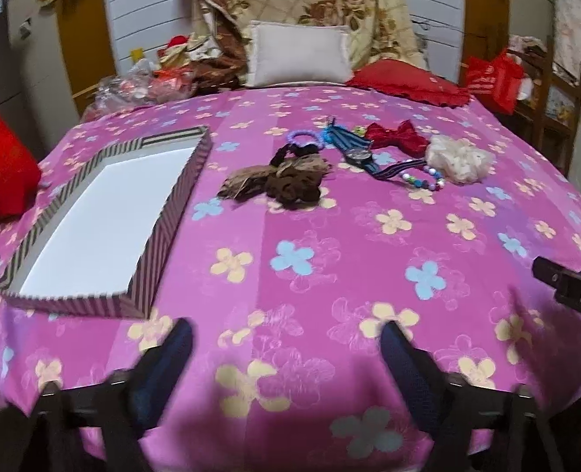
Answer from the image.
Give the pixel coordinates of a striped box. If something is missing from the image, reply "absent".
column 92, row 228
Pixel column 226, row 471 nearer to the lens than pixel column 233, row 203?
Yep
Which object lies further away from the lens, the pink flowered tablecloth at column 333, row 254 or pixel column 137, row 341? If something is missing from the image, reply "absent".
pink flowered tablecloth at column 333, row 254
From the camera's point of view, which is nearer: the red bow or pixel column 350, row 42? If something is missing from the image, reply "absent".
red bow
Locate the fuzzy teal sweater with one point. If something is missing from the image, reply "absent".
absent
